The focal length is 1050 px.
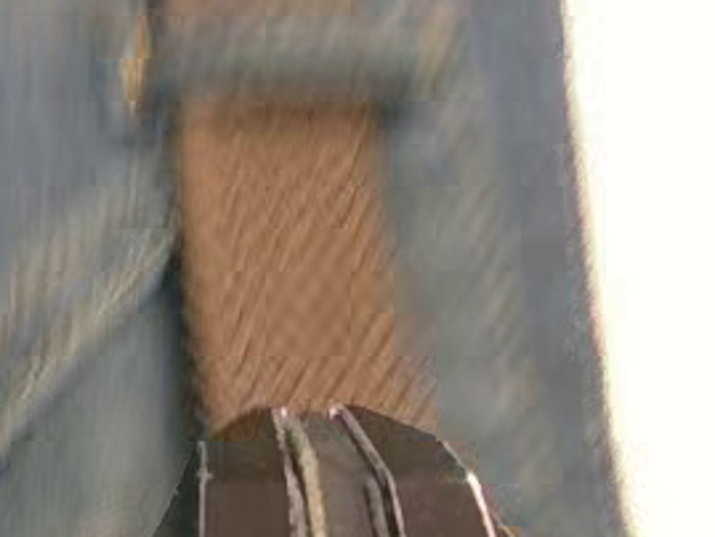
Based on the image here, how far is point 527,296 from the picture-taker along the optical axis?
120 millimetres

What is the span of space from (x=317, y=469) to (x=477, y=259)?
0.050 m

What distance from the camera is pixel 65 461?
0.304 ft

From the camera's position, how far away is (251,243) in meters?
0.105

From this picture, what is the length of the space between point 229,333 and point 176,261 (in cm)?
1.0

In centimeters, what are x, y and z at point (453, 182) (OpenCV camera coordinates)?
(1.0, -0.9, 12.0)

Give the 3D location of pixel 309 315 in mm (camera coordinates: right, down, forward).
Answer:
(-5, 5, 106)

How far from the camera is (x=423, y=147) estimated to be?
11.9 cm

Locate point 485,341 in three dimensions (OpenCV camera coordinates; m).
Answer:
(0.013, 0.008, 0.114)

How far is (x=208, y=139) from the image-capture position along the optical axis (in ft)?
0.365

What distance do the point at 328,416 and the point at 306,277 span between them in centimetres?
2.9

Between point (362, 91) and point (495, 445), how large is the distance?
4.0cm

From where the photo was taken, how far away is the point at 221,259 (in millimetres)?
104

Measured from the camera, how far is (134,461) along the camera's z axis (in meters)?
0.096

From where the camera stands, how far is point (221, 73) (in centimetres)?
11.5

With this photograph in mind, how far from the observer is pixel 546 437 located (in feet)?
0.376

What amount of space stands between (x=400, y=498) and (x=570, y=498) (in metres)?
0.051
